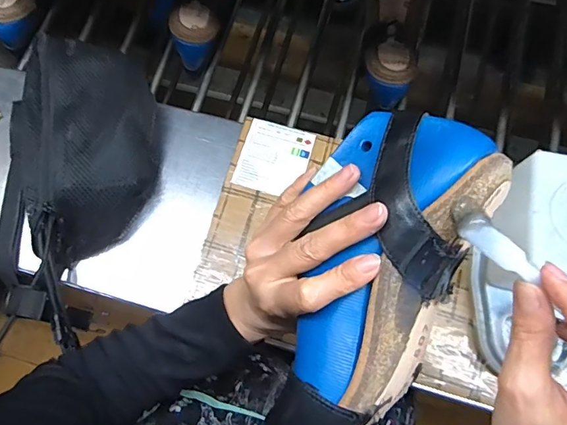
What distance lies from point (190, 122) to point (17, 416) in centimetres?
35.4

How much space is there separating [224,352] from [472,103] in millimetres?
815

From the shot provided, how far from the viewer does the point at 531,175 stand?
0.412 metres

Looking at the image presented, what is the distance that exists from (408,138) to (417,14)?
0.414m

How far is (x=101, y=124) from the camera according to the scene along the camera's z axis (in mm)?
442

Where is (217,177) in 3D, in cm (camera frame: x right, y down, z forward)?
(-7.7, -4.0, 50.6)

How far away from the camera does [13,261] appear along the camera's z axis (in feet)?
1.501

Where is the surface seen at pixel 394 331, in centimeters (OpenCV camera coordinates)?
(5.8, 6.4, 24.5)

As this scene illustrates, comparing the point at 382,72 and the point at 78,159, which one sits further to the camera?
the point at 382,72

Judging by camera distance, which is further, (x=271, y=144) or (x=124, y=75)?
(x=271, y=144)

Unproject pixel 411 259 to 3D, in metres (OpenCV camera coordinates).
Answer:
(0.065, 0.025, 0.241)

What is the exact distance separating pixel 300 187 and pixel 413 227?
8.2 cm

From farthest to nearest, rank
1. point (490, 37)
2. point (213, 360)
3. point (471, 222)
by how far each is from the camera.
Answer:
point (490, 37)
point (213, 360)
point (471, 222)

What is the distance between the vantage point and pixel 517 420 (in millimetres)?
239

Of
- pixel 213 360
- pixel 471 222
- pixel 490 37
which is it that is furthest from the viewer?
pixel 490 37

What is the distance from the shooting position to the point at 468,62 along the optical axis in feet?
3.264

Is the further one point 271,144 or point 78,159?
point 271,144

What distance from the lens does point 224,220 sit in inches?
19.07

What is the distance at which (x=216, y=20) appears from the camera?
572 mm

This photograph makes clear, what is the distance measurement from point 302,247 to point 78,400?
22.0 centimetres

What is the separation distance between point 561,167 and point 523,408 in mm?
250

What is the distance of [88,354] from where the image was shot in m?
0.371

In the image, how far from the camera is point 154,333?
36.2cm
